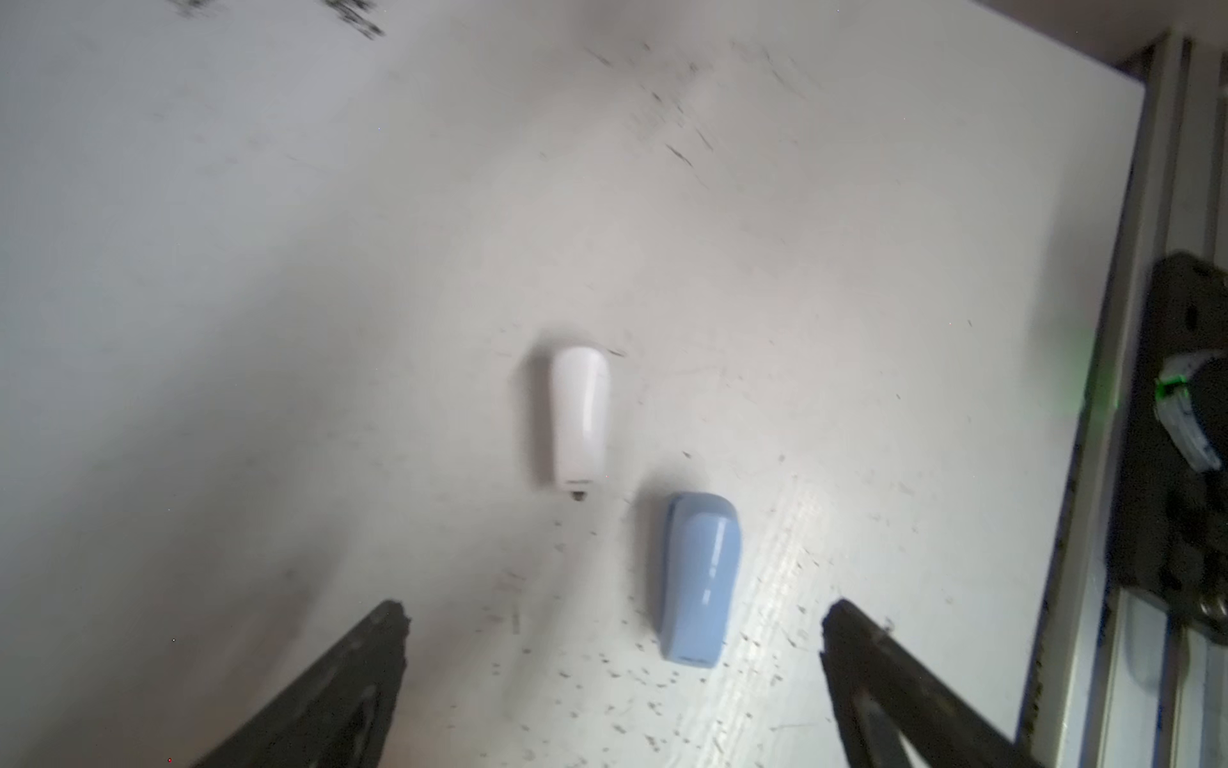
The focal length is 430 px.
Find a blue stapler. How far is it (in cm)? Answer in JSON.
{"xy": [701, 548], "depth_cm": 17.1}
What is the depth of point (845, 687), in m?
0.086
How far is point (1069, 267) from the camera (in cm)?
25.8
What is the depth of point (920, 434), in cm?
22.0
